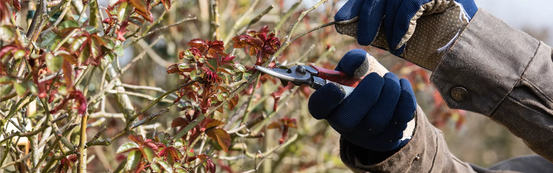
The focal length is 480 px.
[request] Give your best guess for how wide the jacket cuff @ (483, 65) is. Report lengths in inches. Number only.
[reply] 4.6
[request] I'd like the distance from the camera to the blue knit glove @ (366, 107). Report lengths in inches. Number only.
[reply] 20.8
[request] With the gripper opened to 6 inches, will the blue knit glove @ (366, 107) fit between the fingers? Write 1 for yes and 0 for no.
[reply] 1
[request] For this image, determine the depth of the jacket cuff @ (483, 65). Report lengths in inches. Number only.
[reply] 21.5
